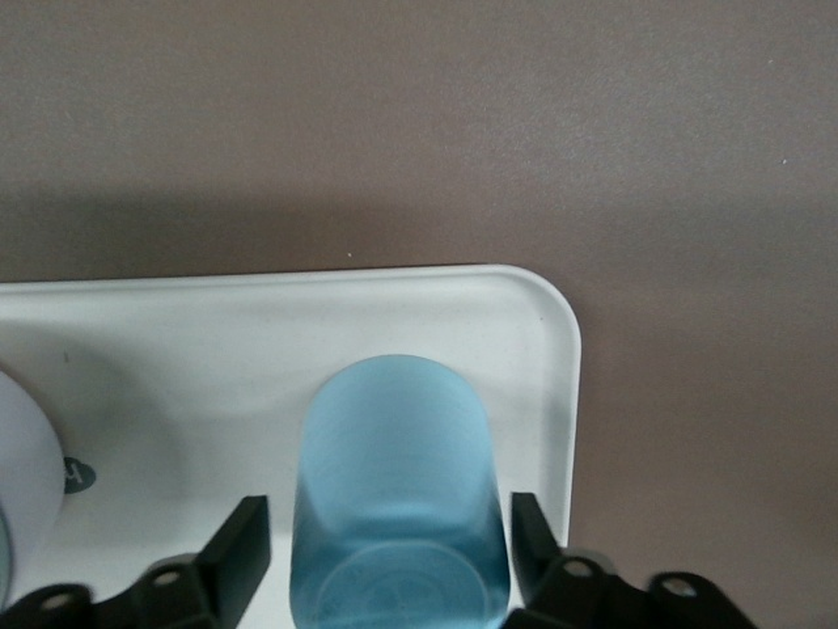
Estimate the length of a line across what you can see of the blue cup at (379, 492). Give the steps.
True size ≈ 5.9 cm
Endpoints: (296, 492), (496, 492)
Apparent size = 496 - 296 = 200 px
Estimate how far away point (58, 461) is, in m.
0.186
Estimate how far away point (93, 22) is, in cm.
15.6
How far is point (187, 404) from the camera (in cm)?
19.1
